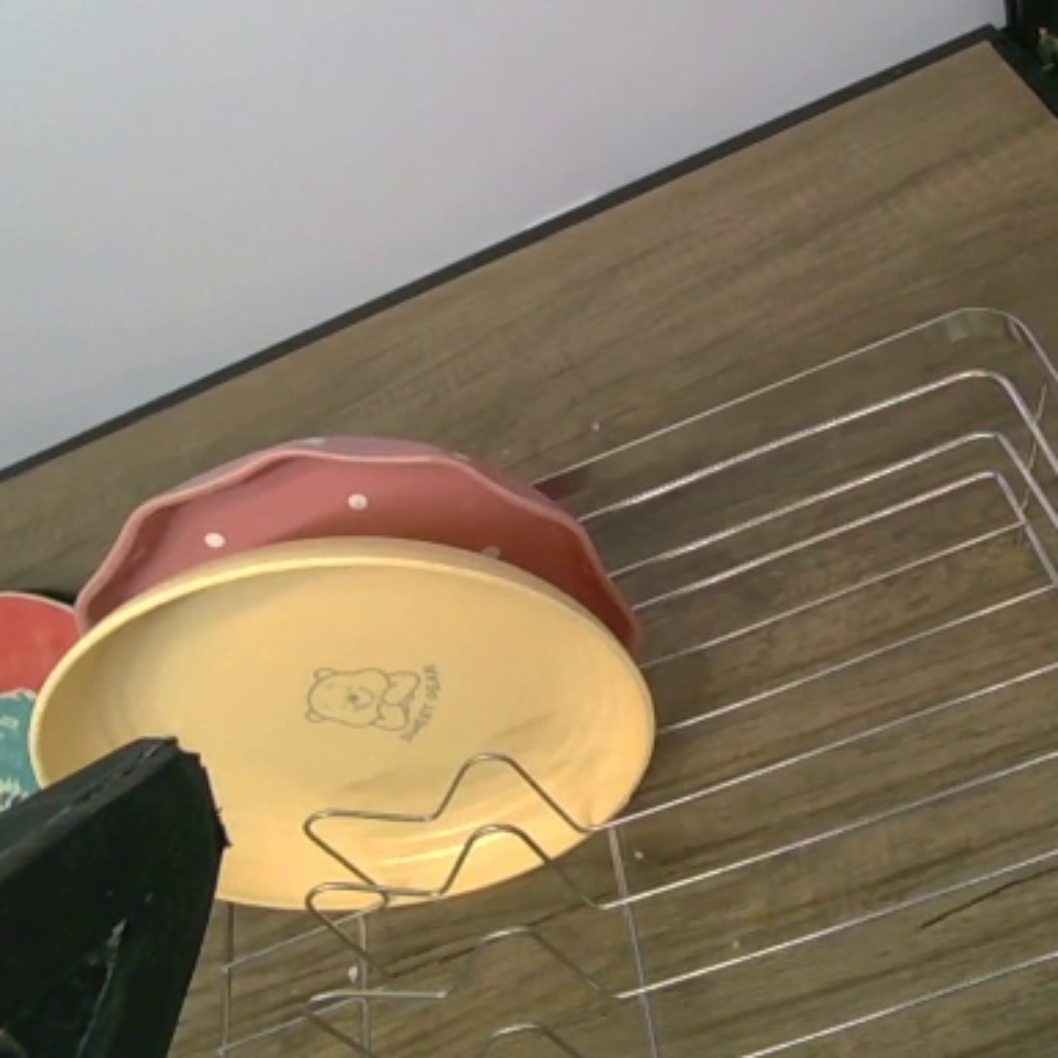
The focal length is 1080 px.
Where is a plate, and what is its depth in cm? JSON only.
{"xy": [339, 671], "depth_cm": 36.4}
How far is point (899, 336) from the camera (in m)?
0.537
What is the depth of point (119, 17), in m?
0.555
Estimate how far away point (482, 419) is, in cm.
59.9
